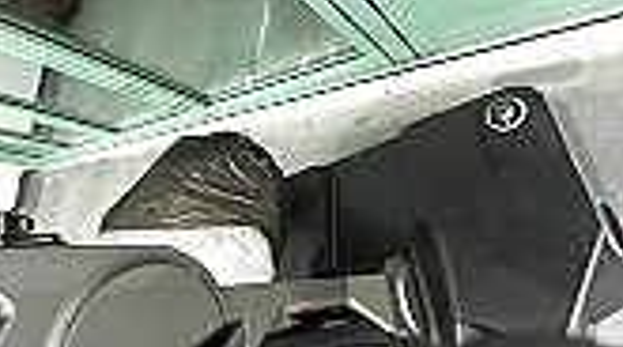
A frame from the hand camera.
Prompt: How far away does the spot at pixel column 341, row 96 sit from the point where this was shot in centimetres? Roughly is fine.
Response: 104

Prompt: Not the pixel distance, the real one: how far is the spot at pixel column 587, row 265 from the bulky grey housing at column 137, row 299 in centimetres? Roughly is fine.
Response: 49

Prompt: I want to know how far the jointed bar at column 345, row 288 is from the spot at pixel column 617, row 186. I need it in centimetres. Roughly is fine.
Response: 55

